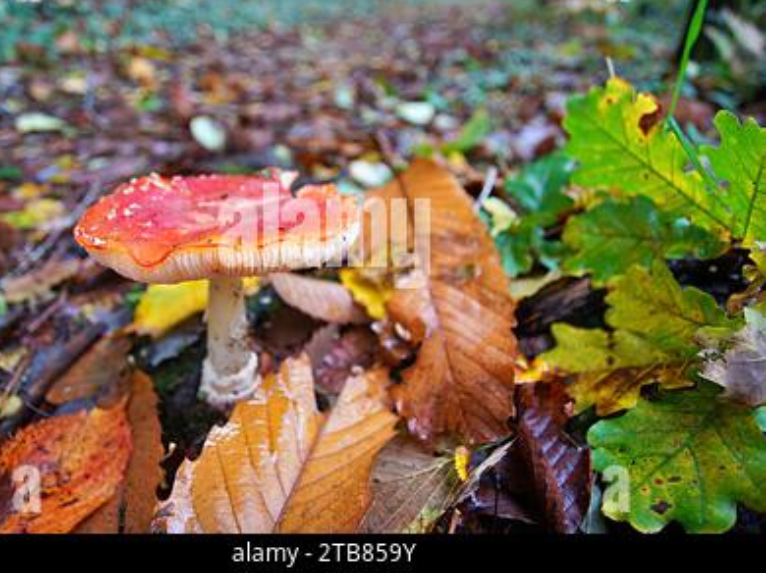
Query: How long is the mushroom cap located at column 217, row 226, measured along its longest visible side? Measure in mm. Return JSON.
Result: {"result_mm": 113}
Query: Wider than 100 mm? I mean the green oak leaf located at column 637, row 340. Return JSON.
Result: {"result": false}
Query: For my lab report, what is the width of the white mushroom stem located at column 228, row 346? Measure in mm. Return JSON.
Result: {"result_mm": 19}
